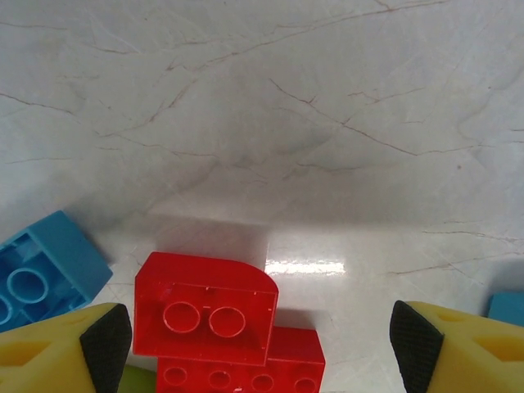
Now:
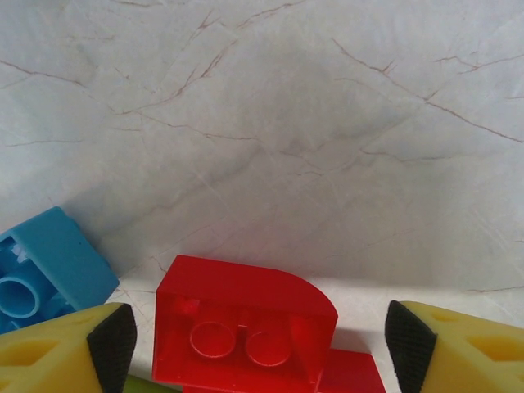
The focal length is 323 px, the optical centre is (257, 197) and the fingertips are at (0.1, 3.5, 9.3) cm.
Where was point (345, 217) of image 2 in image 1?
[287, 216]
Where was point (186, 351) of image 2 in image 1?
[160, 328]
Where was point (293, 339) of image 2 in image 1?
[247, 314]
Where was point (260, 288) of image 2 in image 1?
[220, 274]
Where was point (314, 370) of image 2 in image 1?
[264, 338]
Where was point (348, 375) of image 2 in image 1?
[294, 346]
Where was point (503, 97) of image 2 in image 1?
[399, 121]
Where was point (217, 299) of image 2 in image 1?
[184, 282]
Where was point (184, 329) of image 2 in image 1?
[159, 309]
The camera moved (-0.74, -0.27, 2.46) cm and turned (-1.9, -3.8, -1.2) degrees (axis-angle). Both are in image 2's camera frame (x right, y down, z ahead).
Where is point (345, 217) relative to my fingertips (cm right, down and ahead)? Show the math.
Match in image 1: (287, 216)
Lens distortion: small
With the camera's turn undone = (287, 216) rotated by (1.9, 3.8, 1.2) degrees = (308, 206)
Disparity in x = 308 − 345 = -37 px
Pixels from centre = 308 − 257 = 51 px
Depth = (focal length × move right − pixels from centre × move ahead) ÷ disparity = (323 × (-0.74) − 51 × 2.46) ÷ (-37) = (-239.02 − 125.46) ÷ (-37) = -364.48 ÷ (-37) = 9.9 cm
Right of the camera = (x − centre x) × depth ÷ focal length = (345 − 257) × 9.9 ÷ 323 = 2.7 cm
Down from the camera = (y − centre y) × depth ÷ focal length = (217 − 197) × 9.9 ÷ 323 = 0.6 cm
Offset = (right, down, depth) − fingertips = (2.7, 0.6, 9.9) − (0.1, 3.5, 9.3) = (2.6, -2.9, 0.6) cm
Between the fingers? no
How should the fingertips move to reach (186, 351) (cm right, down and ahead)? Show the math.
Match in image 1: (160, 328)
Lens distortion: small
With the camera's turn undone = (160, 328) rotated by (1.9, 3.8, 1.2) degrees = (181, 312)
Disparity in y = 312 − 351 = -39 px
Pixels from centre = 312 − 197 = 115 px
Depth = (focal length × move down − pixels from centre × move ahead) ÷ disparity = (323 × (-0.27) − 115 × 2.46) ÷ (-39) = (-87.21 − 282.9) ÷ (-39) = -370.11 ÷ (-39) = 9.5 cm
Right of the camera = (x − centre x) × depth ÷ focal length = (186 − 257) × 9.5 ÷ 323 = -2.1 cm
Down from the camera = (y − centre y) × depth ÷ focal length = (351 − 197) × 9.5 ÷ 323 = 4.5 cm
Offset = (right, down, depth) − fingertips = (-2.1, 4.5, 9.5) − (0.1, 3.5, 9.3) = (-2.2, 1.0, 0.2) cm
Between the fingers? maybe
